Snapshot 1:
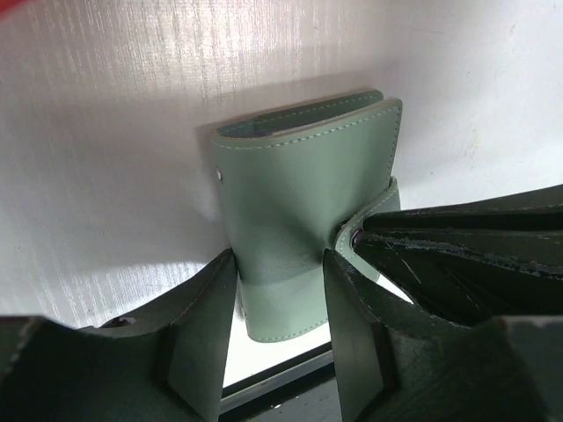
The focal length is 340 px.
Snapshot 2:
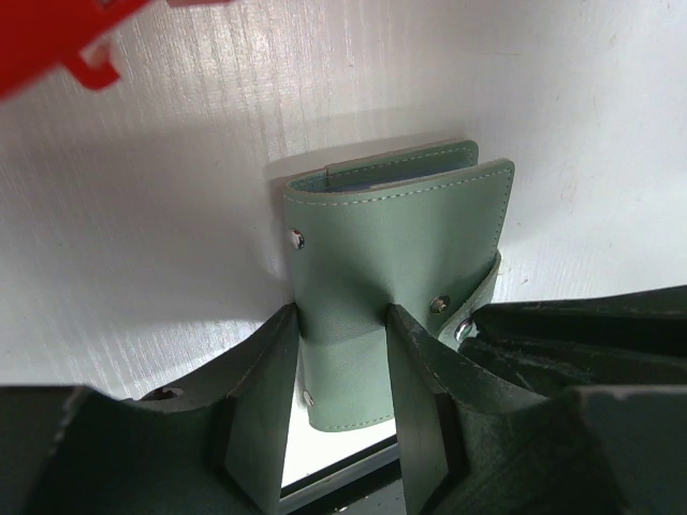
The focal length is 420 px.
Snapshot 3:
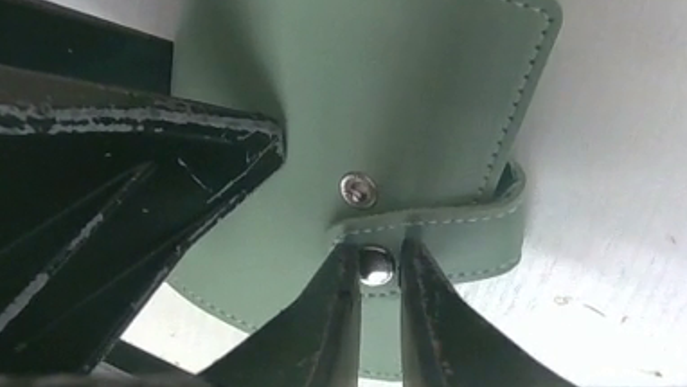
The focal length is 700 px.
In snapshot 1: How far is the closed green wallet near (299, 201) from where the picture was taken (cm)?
12.7 centimetres
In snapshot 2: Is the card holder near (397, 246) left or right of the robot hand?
Right
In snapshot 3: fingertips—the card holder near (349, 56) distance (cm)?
4.1 centimetres
